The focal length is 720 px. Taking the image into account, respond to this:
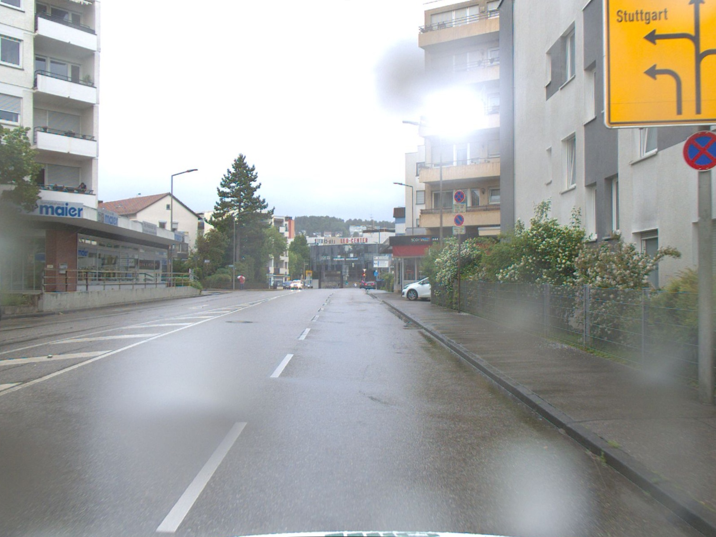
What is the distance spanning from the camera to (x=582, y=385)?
903cm

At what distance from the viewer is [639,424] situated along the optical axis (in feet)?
23.3

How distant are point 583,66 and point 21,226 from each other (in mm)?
28507

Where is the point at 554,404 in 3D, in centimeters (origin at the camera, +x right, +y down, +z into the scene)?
(218, 144, 808)

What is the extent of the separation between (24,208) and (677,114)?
1092 inches

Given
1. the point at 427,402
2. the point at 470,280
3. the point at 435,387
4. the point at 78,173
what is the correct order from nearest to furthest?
the point at 427,402
the point at 435,387
the point at 470,280
the point at 78,173

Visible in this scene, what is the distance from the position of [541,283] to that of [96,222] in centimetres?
2382

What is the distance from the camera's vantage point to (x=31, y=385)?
359 inches

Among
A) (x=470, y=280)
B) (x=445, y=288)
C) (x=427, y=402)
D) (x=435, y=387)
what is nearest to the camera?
(x=427, y=402)

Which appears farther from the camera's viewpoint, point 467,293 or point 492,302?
point 467,293

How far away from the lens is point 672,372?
9.66 meters

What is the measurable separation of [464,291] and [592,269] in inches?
493

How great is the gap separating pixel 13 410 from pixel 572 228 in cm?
1581

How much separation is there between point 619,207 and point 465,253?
11534 millimetres

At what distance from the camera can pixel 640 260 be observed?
12.6m

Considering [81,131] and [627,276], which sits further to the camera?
[81,131]

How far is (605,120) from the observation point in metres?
7.91

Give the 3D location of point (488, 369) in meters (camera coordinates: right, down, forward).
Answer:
(2.01, 1.48, 11.17)

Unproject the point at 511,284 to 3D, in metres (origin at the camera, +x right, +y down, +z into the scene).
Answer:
(3.97, 0.39, 18.83)

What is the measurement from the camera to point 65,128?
39.3 m

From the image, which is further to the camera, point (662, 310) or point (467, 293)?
point (467, 293)

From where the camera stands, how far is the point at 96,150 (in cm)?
3865

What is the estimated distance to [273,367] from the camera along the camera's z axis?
37.0 ft
